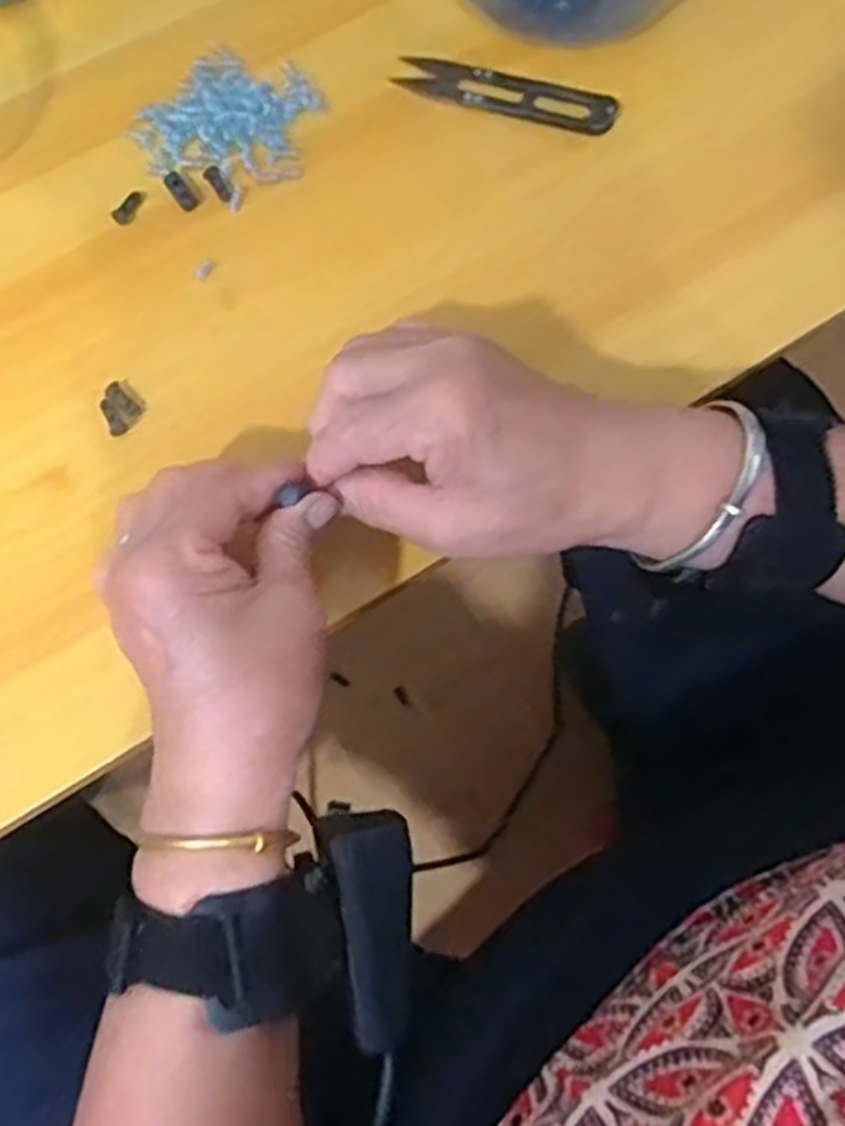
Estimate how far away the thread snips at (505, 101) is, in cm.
41.6
